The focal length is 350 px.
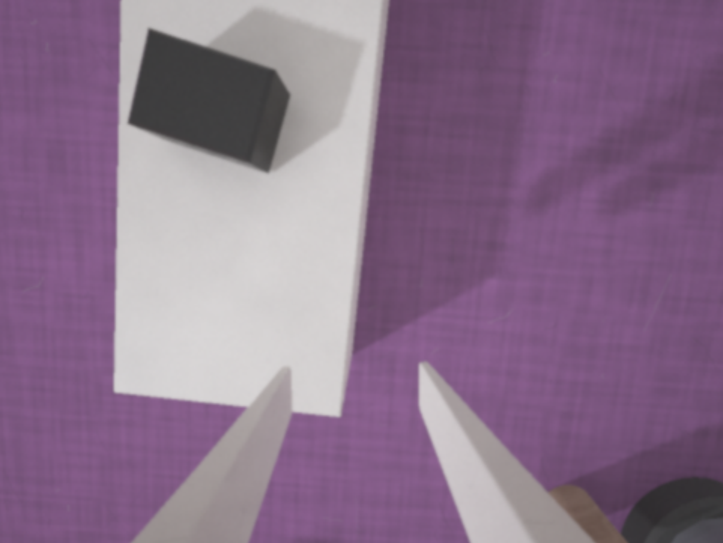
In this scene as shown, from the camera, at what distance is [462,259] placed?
21.3 centimetres

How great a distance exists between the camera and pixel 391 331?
0.22 meters

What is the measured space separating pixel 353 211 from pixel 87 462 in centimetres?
25.3

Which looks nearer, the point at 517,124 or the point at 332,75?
the point at 332,75

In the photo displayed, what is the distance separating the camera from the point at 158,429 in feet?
0.76

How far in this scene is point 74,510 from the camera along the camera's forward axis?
0.24 meters

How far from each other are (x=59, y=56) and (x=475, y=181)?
251mm

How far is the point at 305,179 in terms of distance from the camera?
0.450 ft

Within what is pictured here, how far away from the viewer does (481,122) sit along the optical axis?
204mm

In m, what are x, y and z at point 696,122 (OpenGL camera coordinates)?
(0.192, 0.085, -0.199)

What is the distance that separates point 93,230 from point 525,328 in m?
0.27

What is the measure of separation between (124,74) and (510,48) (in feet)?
0.63

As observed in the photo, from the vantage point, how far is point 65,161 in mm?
215

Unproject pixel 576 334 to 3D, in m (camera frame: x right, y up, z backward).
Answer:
(0.133, -0.039, -0.216)

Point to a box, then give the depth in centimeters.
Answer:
(242, 233), 14.1 centimeters

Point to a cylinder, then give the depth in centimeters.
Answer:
(594, 524), 19.5 centimeters

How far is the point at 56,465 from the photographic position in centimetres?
23.8

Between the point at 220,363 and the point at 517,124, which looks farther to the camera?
the point at 517,124

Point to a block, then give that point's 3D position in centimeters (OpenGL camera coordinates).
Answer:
(209,101), at (-4.7, 5.3, -11.2)
